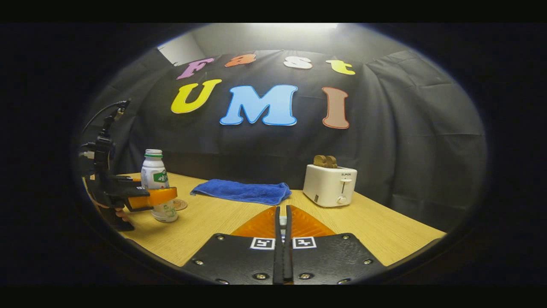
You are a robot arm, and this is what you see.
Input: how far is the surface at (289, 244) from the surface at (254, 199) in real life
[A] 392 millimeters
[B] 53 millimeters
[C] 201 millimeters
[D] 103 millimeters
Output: A
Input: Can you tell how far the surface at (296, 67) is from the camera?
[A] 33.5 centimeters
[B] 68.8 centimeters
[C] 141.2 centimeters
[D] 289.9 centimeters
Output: B
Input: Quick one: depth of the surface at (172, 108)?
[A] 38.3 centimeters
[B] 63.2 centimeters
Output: B
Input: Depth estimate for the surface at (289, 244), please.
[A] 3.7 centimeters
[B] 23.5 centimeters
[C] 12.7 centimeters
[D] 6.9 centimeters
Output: D
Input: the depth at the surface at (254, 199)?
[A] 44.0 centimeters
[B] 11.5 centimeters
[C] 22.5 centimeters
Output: A
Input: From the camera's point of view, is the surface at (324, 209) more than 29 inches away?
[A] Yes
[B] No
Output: B
